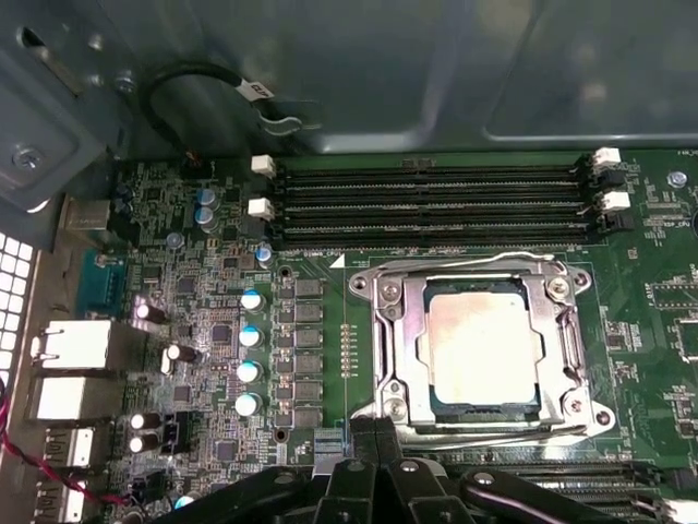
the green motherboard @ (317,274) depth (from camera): 19cm
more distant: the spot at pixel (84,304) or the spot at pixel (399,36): The spot at pixel (84,304)
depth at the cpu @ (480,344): 17cm
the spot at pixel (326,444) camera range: 17cm
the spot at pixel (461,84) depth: 16cm
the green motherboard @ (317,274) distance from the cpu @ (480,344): 7cm
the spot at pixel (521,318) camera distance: 17cm
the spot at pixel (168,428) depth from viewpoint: 16cm
